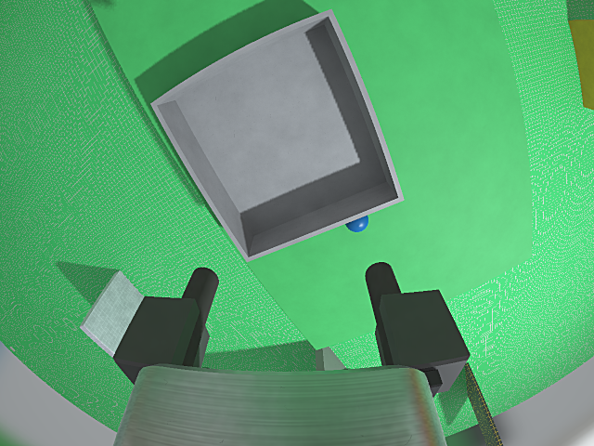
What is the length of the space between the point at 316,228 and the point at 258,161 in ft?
0.485

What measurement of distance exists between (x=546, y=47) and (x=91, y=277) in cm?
271.4

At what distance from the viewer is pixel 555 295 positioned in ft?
5.086

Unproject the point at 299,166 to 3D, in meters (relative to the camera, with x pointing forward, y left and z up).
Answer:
(0.479, -0.003, 0.094)

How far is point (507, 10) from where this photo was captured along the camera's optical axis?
745 millimetres

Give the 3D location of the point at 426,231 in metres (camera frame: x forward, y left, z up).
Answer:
(0.543, -0.260, -0.018)

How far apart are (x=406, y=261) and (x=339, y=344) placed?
127.7 centimetres

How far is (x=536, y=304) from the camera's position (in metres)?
1.577

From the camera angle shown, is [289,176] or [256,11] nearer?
[256,11]

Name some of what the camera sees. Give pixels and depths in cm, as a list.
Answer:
- ball [358, 224]: 48.7 cm
- bin [282, 137]: 45.6 cm

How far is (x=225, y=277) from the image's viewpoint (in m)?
1.409

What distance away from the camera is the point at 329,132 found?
45.0cm

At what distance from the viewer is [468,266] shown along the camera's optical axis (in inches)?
23.14

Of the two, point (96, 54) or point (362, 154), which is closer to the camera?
point (362, 154)

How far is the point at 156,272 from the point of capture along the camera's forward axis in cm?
140.8

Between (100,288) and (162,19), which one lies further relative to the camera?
(100,288)

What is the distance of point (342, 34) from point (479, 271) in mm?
597

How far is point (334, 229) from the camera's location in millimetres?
542
